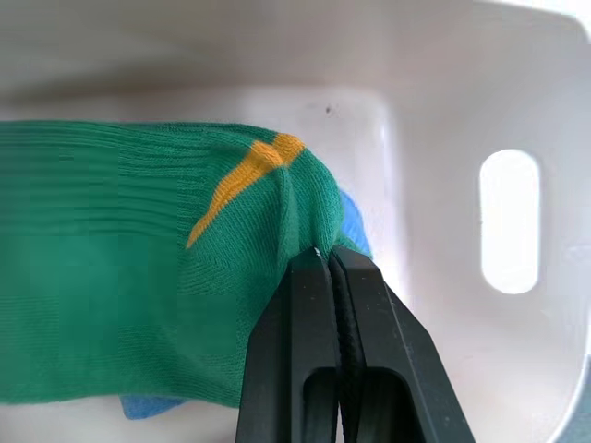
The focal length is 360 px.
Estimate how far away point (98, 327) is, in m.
0.125
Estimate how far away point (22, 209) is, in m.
0.124
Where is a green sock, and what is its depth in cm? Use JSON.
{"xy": [120, 276], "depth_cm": 12.5}
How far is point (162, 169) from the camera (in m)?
0.114
